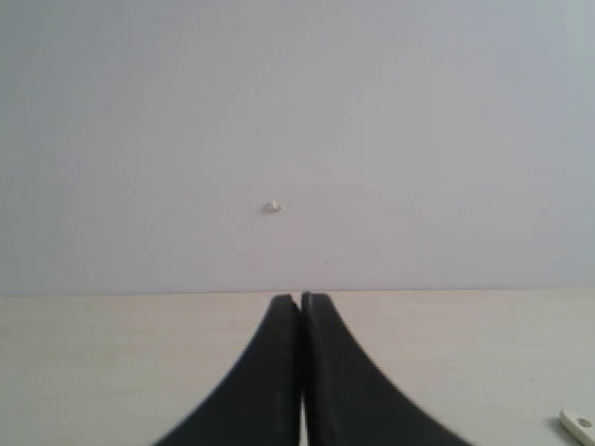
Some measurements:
How far does the brush handle at (589, 434) lie from the point of view of this shot? (in inches)
19.6 inches
How much distance separates the camera from point (196, 82)? (in inches)
24.1 inches
Between point (356, 243) and the brush handle at (589, 434), what's the distance? (in inches)
13.7 inches
How far into the scene is point (209, 208), counting from the camera? (in inches)
26.5 inches
